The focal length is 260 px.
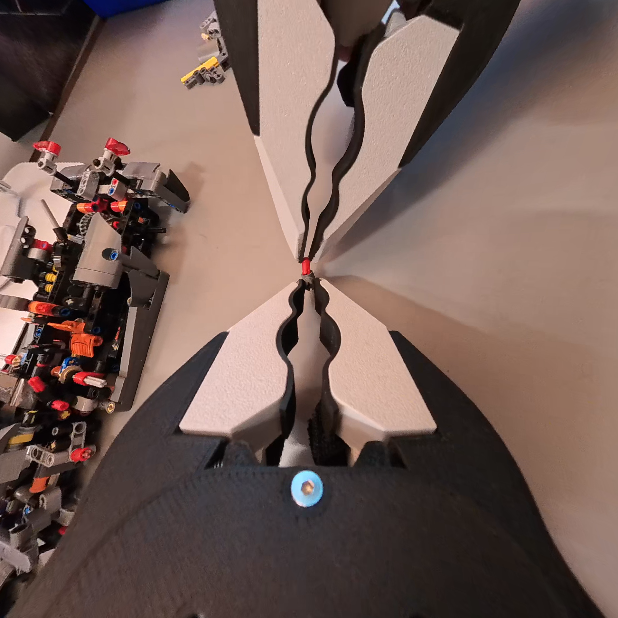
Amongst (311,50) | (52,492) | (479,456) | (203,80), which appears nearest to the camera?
(479,456)

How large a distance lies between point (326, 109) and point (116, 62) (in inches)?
11.90

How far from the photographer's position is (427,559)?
0.135 ft

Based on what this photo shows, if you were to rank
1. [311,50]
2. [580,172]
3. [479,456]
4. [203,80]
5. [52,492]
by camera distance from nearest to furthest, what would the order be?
[479,456], [311,50], [580,172], [52,492], [203,80]

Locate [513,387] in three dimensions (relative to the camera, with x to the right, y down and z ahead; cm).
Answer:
(9.4, 3.6, 11.9)

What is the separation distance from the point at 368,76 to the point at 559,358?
0.459 ft

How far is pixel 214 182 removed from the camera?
210mm

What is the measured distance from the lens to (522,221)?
5.28 inches

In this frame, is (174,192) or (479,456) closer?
(479,456)

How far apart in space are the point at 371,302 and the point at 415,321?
26 mm

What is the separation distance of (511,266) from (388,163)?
0.083 m

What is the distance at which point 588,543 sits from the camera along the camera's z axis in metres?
0.100

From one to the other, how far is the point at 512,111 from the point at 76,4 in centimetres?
53.4

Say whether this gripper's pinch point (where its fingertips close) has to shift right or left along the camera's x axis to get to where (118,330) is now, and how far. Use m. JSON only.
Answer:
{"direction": "left", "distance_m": 0.138}

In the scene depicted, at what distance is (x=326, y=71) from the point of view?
0.288 ft

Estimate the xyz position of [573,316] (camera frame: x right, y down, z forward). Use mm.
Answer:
(121, 3, 118)

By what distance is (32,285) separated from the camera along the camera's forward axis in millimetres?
246

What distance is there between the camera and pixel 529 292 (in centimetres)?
12.6

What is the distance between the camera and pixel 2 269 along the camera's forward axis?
18.8 centimetres

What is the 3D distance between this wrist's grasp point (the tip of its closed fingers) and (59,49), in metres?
0.471

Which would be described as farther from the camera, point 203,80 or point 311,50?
point 203,80

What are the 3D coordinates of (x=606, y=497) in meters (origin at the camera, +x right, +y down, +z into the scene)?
(0.117, 0.074, 0.101)

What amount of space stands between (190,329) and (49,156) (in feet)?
0.552

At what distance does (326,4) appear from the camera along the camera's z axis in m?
0.090

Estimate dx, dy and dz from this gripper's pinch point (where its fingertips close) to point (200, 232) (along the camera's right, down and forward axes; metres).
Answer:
(-0.085, -0.044, 0.050)

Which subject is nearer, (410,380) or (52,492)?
(410,380)

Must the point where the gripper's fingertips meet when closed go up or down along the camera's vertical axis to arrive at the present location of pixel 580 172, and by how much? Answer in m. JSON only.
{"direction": "up", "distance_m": 0.054}
